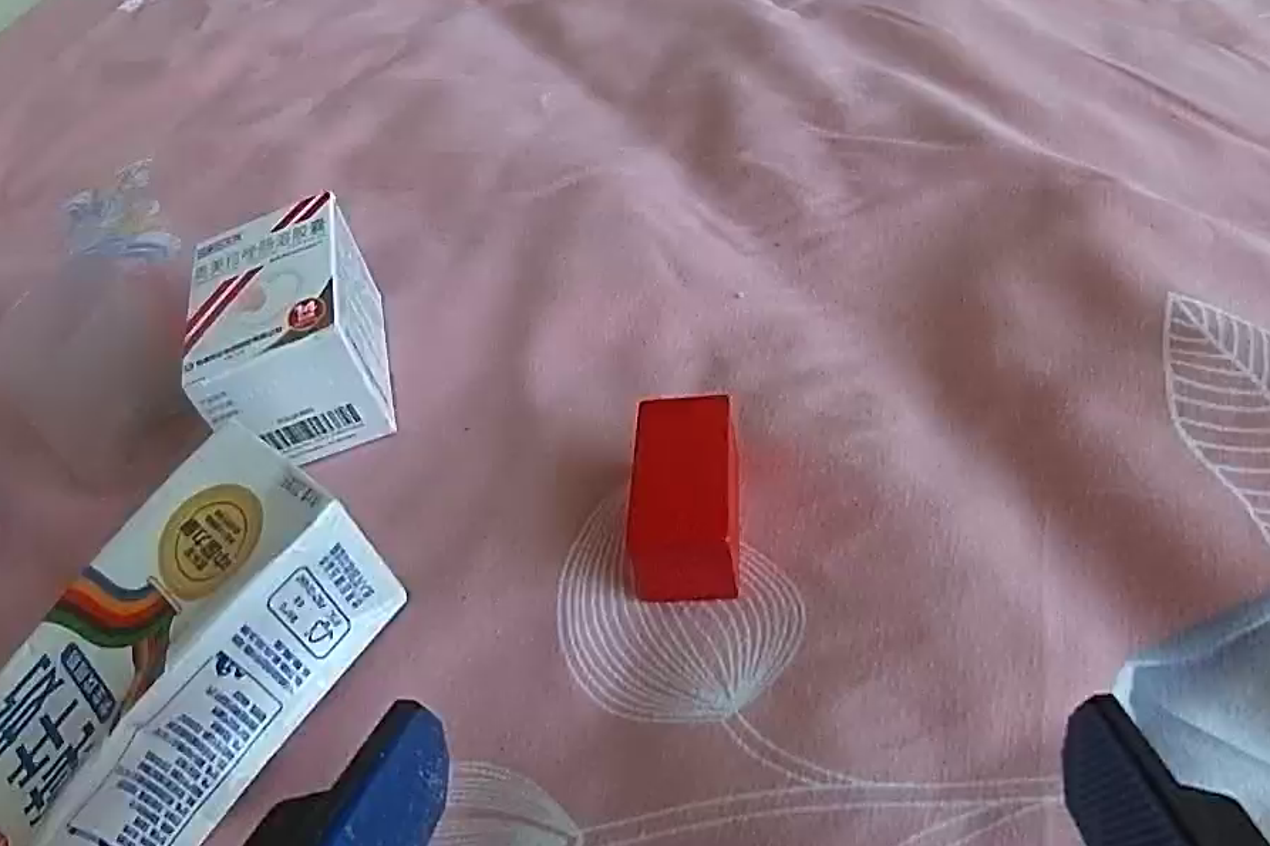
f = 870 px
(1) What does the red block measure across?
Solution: 2.2cm.
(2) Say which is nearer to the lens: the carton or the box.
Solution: The carton.
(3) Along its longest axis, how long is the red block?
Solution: 4.4cm.
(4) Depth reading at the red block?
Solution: 16.9cm.
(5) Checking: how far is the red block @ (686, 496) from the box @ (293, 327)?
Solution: 10.1cm.
